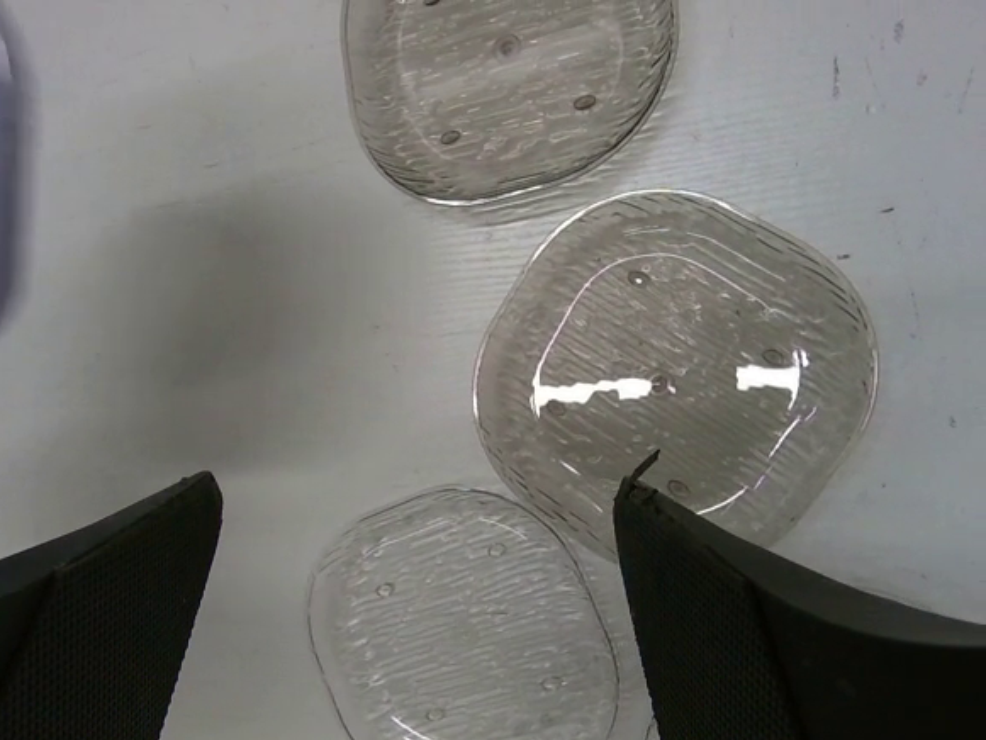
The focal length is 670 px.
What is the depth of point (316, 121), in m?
0.332
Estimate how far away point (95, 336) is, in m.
0.390
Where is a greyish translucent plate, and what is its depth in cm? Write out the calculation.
Pixel: (671, 323)
Opposite edges: (574, 539), (771, 226)
Span in pixels = √((771 − 574)² + (539 − 226)²) = 370 px
Physical span ≈ 15.3 cm
Distance = focal length × physical span / span in pixels = 670 × 15.3 / 370 = 27.7 cm
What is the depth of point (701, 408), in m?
0.276
